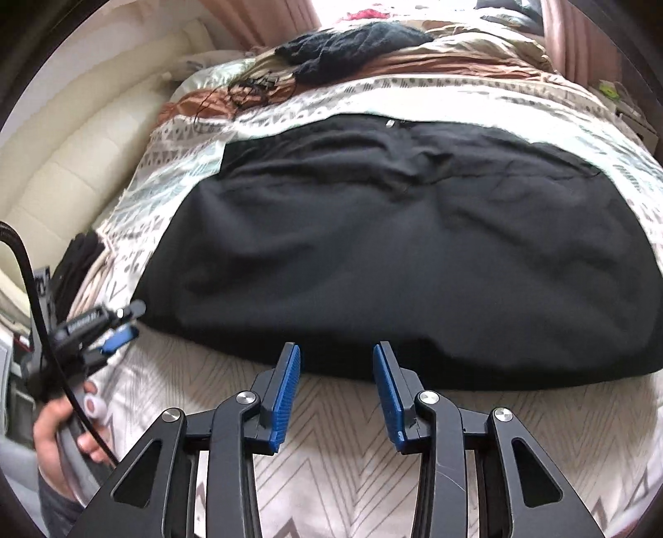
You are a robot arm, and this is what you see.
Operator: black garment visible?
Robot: Yes.
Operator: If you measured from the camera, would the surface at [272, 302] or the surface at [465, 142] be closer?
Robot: The surface at [272, 302].
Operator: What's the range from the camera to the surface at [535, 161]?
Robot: 8.2 inches.
